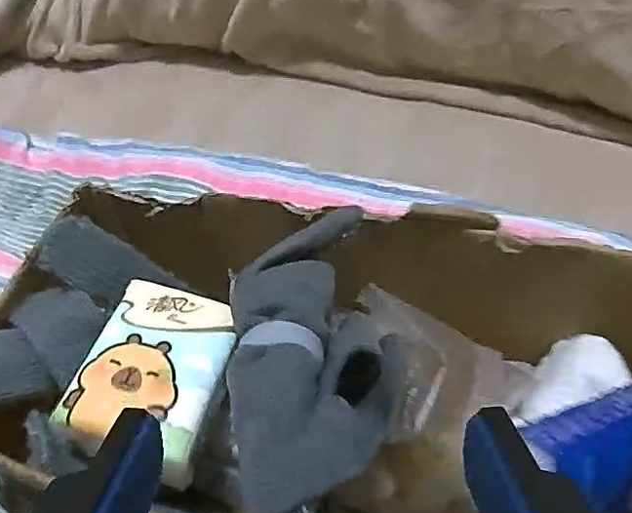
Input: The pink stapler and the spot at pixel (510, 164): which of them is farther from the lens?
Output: Not in the image
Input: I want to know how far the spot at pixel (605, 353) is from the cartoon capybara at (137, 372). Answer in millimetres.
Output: ~158 millimetres
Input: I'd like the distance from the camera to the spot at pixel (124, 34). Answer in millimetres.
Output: ~514 millimetres
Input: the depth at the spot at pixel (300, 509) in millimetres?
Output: ~146 millimetres
